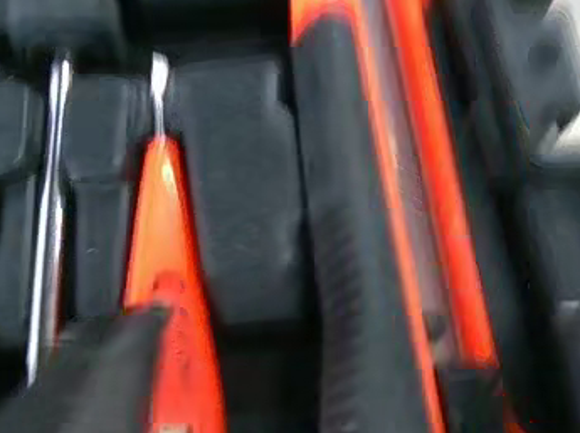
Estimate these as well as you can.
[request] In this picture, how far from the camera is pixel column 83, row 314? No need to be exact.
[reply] 116 millimetres
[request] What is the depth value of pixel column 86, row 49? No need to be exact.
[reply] 139 millimetres
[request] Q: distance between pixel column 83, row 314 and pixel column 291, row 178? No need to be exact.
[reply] 44 millimetres
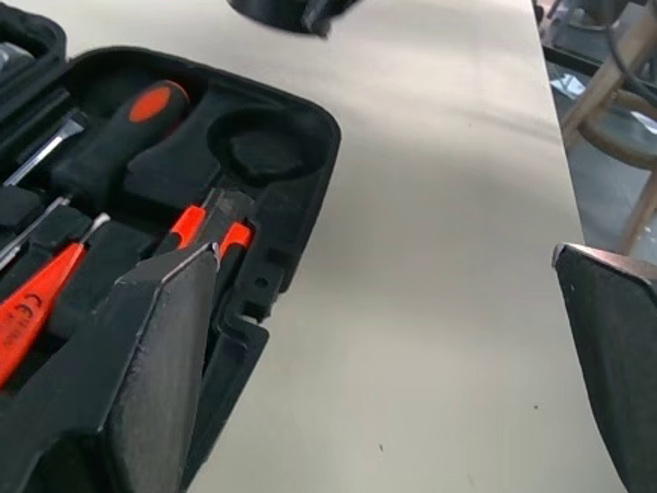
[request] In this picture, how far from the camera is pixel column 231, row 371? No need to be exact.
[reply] 190 millimetres
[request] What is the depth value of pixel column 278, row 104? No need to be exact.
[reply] 295 millimetres
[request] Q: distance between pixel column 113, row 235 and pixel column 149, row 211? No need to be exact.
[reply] 24 millimetres
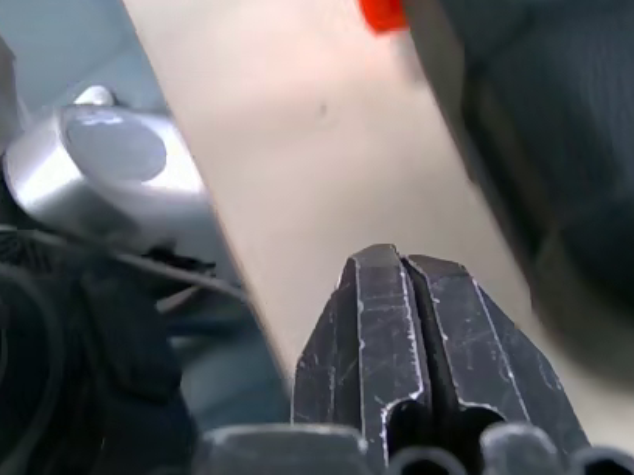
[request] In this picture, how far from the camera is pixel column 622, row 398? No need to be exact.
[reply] 127 millimetres
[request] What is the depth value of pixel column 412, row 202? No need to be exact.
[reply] 149 millimetres
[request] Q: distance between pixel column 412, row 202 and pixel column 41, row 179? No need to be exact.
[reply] 295 millimetres
